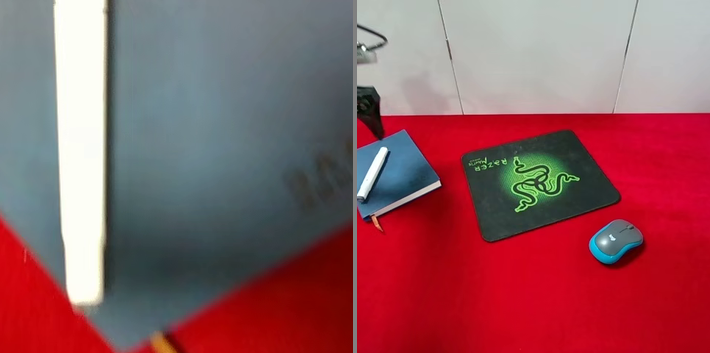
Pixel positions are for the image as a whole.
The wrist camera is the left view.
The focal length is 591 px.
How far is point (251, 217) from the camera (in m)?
0.238
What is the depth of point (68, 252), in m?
0.231
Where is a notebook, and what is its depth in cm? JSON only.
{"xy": [233, 101], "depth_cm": 22.2}
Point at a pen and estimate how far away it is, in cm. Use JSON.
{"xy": [81, 151], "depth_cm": 21.7}
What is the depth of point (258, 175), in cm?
23.2
